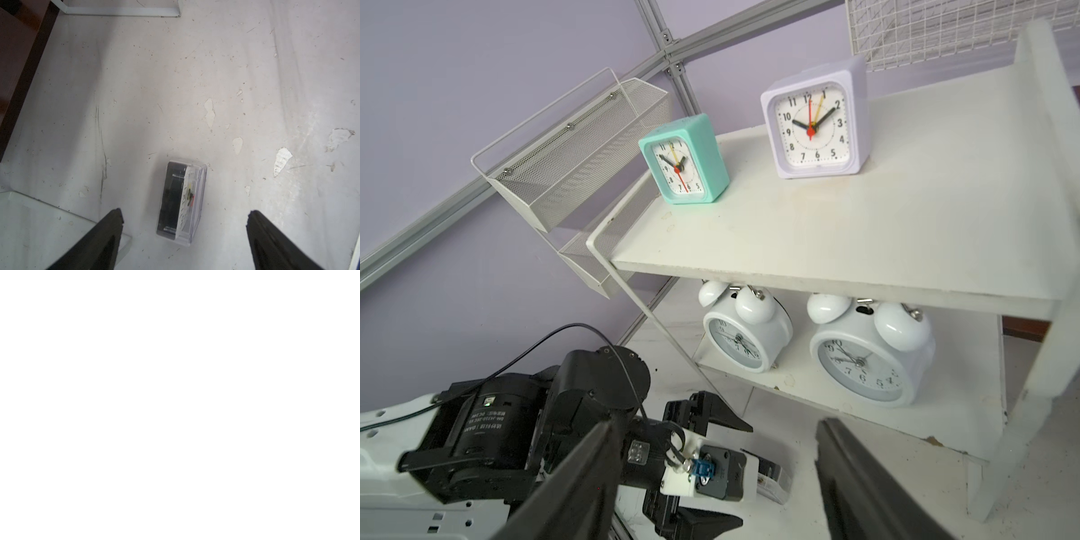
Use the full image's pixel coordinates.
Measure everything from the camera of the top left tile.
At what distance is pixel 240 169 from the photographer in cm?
16.5

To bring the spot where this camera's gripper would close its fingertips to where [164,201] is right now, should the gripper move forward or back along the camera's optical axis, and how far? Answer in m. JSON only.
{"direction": "forward", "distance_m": 0.027}

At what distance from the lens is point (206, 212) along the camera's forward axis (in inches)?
6.63

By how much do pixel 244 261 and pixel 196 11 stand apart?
0.940ft

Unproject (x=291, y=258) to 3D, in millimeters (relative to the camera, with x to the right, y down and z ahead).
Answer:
(46, 48, 60)

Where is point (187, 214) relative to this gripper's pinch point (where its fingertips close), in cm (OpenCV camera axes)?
(0.2, 1.3, 3.1)

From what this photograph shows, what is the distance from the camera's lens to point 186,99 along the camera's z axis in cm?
19.1

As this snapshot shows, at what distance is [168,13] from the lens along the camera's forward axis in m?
0.21

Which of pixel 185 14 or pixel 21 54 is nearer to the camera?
pixel 185 14

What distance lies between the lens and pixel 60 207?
0.22 meters

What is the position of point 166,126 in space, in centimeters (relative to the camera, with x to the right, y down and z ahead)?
(-1.7, -1.0, 19.3)

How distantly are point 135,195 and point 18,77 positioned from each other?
254mm

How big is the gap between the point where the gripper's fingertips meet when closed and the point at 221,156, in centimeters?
9.1

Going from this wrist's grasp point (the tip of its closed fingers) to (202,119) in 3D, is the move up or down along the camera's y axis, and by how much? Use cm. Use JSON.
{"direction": "up", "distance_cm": 6.7}

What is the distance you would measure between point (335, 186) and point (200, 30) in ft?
0.74

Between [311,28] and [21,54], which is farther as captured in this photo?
[21,54]

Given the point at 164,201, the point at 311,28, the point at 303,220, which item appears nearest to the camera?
the point at 164,201

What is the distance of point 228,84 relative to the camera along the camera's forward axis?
0.18 meters

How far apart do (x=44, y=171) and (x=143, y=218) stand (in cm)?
16.6

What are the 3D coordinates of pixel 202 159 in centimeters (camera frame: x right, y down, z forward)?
(2.7, 2.7, 17.7)

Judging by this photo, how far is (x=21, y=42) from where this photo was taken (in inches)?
9.99

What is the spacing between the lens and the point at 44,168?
23.0 cm

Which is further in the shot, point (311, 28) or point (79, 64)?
point (79, 64)

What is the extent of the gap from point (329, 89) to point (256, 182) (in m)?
0.12

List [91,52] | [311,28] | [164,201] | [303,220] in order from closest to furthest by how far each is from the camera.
[164,201]
[303,220]
[311,28]
[91,52]

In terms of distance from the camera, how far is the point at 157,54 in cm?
20.9

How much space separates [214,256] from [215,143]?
0.11m
